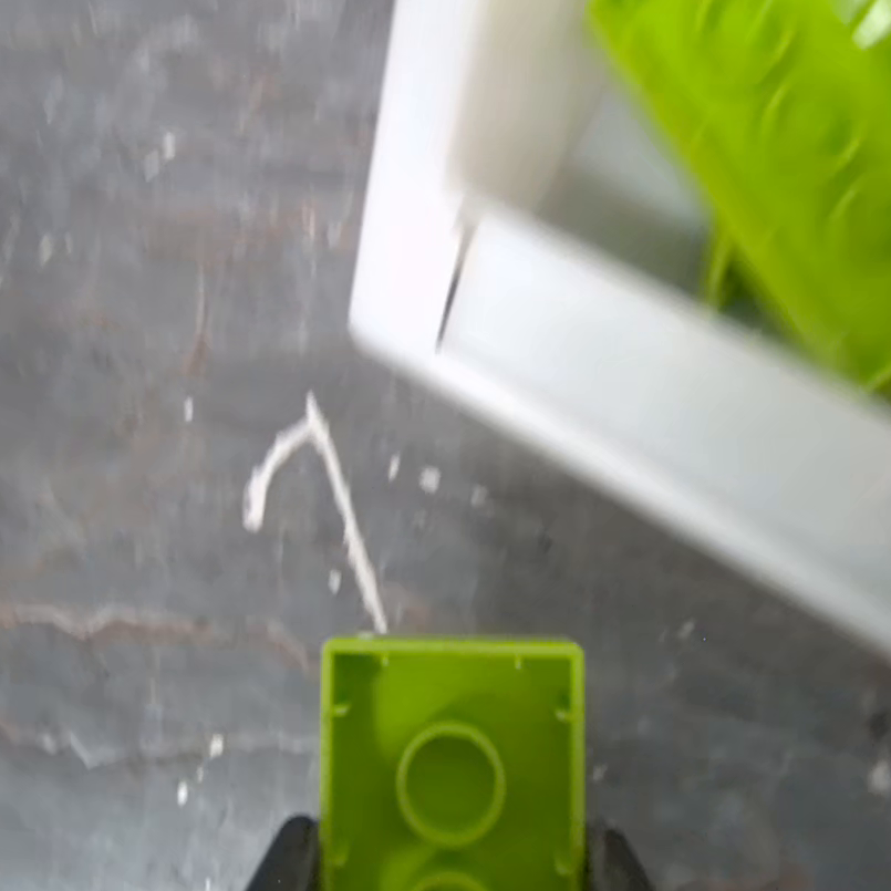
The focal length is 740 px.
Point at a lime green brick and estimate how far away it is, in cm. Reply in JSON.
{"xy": [757, 30], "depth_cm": 10.5}
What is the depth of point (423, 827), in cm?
8.3
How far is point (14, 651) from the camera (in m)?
0.145
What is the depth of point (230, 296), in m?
0.153
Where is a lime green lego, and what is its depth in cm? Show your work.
Pixel: (455, 722)
Opposite edges: (323, 865), (581, 865)
Span in pixels = 581 - 323 = 258 px
Real span ≈ 2.8 cm
Distance from the camera = focal length · real span / span in pixels = 740 · 2.8 / 258 = 8.0 cm
